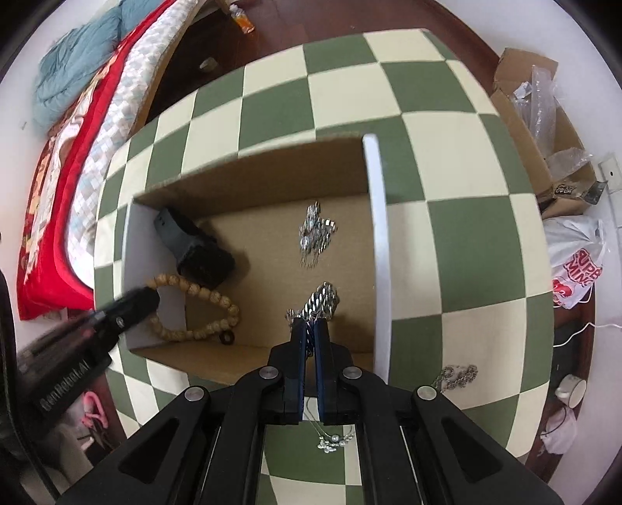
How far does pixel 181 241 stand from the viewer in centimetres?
15.2

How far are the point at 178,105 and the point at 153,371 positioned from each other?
35.0 cm

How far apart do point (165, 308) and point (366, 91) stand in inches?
10.36

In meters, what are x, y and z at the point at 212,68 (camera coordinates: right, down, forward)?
(-0.506, -1.016, 0.858)

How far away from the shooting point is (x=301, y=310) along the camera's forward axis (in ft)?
0.562

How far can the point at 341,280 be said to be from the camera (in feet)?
0.541

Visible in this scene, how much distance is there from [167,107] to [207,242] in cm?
133.1

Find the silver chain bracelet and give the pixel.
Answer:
[321,301]

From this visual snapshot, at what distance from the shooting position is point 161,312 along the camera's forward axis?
173mm

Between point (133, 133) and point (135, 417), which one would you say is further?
point (133, 133)

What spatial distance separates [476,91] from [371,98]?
0.111 metres

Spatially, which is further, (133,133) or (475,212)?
(133,133)

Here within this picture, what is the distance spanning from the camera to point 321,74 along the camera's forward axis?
0.611 ft

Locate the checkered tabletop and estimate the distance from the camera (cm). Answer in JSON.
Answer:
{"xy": [467, 249], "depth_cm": 14.2}

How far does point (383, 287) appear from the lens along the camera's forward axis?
0.089m

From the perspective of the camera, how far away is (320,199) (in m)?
0.173

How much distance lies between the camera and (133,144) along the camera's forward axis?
0.271 m

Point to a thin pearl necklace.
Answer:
[334,439]

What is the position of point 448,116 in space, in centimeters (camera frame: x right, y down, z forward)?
(11.8, -12.5, 14.9)

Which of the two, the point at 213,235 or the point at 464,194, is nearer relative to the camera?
the point at 464,194
